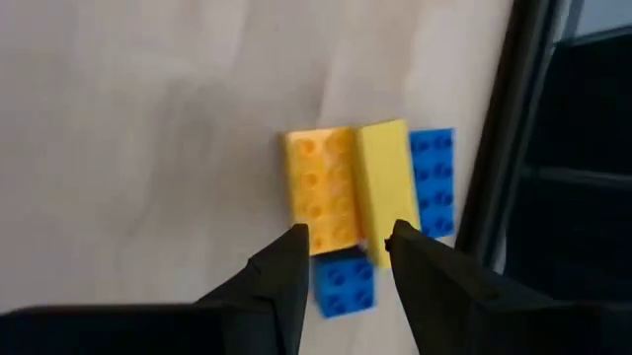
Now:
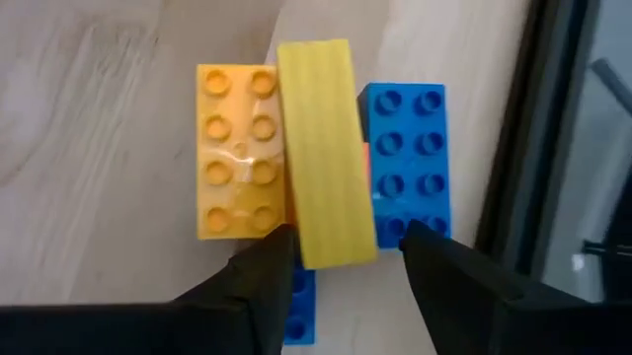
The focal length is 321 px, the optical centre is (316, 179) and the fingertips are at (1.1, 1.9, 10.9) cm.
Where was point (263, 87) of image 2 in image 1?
[334, 144]
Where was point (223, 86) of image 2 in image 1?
[308, 148]
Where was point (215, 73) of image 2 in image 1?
[302, 139]
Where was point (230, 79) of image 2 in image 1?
[313, 143]
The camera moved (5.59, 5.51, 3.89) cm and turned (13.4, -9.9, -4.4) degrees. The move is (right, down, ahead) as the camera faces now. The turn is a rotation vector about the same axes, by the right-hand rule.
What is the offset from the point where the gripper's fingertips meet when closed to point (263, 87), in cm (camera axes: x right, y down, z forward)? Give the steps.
Match in image 1: (334, 144)
Lens distortion: small
With the camera's turn undone = (334, 144) rotated by (-13.4, 9.9, 4.4) degrees = (391, 223)
Parallax in y = 223 − 87 = 136 px
Pixels from centre = 223 − 179 = 44 px
Depth = (focal length × move down − pixels from centre × move ahead) ÷ parallax = (321 × 5.51 − 44 × 3.89) ÷ 136 = (1768.71 − 171.16) ÷ 136 = 1597.55 ÷ 136 = 11.7 cm
Right of the camera = (x − centre x) × depth ÷ focal length = (263 − 316) × 11.7 ÷ 321 = -1.9 cm
Down from the camera = (y − centre y) × depth ÷ focal length = (87 − 179) × 11.7 ÷ 321 = -3.4 cm
From the fingertips = (right, down, depth) − fingertips = (-1.9, -3.4, 11.7) − (1.1, 1.9, 10.9) = (-3.0, -5.3, 0.8) cm
Is that point where the fingertips would close? no
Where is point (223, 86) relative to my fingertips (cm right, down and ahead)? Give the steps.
Match in image 1: (308, 148)
Lens distortion: small
With the camera's turn undone = (308, 148) rotated by (-13.4, 9.9, 4.4) degrees = (364, 225)
Parallax in x = 364 − 223 = 141 px
Pixels from centre = 364 − 316 = 48 px
Depth = (focal length × move right − pixels from centre × move ahead) ÷ parallax = (321 × 5.59 − 48 × 3.89) ÷ 141 = (1794.39 − 186.72) ÷ 141 = 1607.67 ÷ 141 = 11.4 cm
Right of the camera = (x − centre x) × depth ÷ focal length = (223 − 316) × 11.4 ÷ 321 = -3.3 cm
Down from the camera = (y − centre y) × depth ÷ focal length = (86 − 179) × 11.4 ÷ 321 = -3.3 cm
From the fingertips = (right, down, depth) − fingertips = (-3.3, -3.3, 11.4) − (1.1, 1.9, 10.9) = (-4.4, -5.2, 0.5) cm
Is that point where the fingertips would close? no
